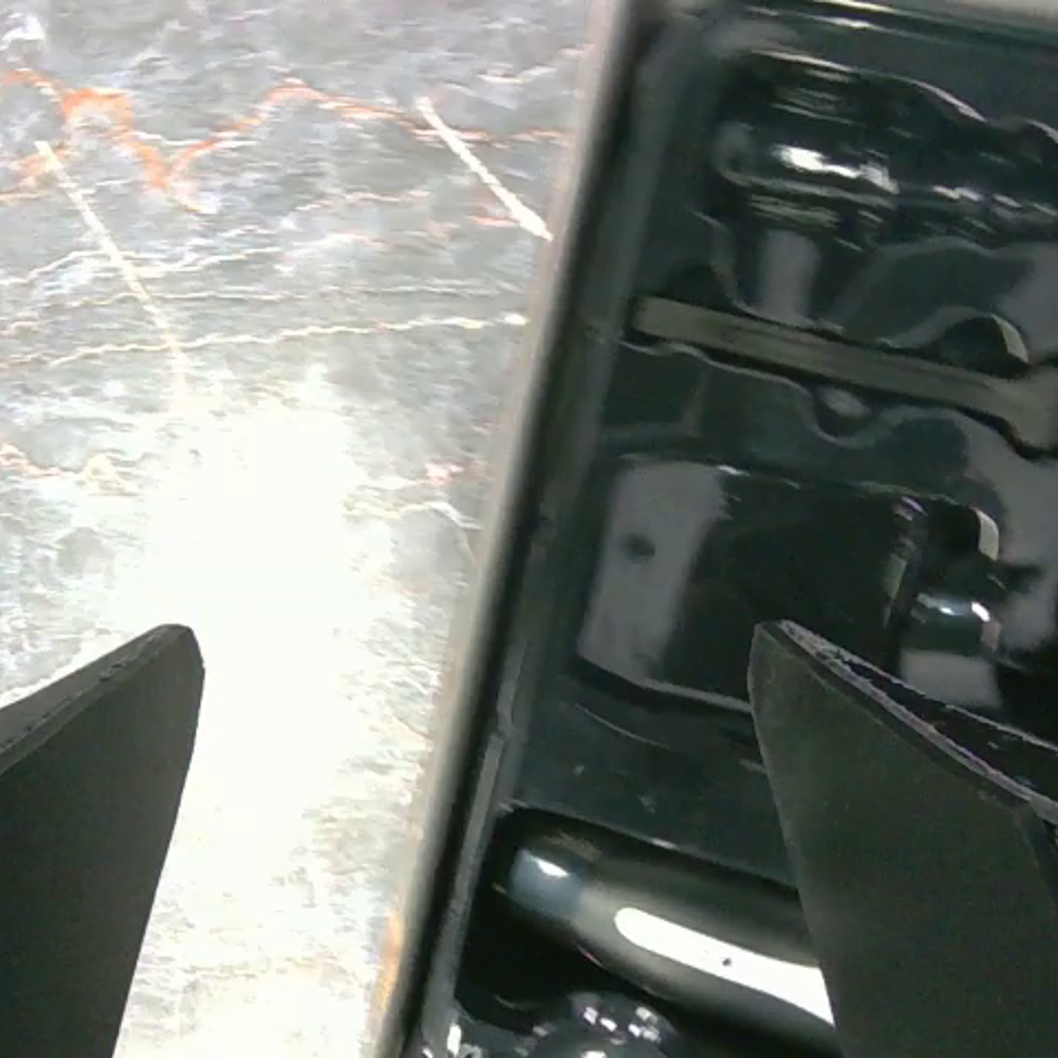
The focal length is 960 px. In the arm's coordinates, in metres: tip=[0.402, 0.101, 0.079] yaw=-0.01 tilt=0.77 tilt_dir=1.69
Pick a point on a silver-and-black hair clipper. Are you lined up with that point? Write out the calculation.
Silver-and-black hair clipper: at (677, 937)
Spot straight below the gripper: (516, 573)
Gap right in the image ≈ 0.035 m
Gap up in the image ≈ -0.065 m
Image right, in the arm's axes = (cos(yaw), sin(yaw)) = (cos(-0.01), sin(-0.01)) = (1.000, -0.010)
Image up, in the arm's axes = (-sin(yaw), cos(yaw)) = (0.010, 1.000)
Move = gap right × image right + gap up × image up = 0.035 × (1.000, -0.010) + (-0.065) × (0.010, 1.000) = (0.034, -0.065) m
Target = tip + move = (0.402, 0.101) + (0.034, -0.065) = (0.436, 0.036) m
Distance to move = √(0.034² + (-0.065)²) = 0.073 m
Lined up (within 0.02 m)? 0.073 ≥ 0.02, so no
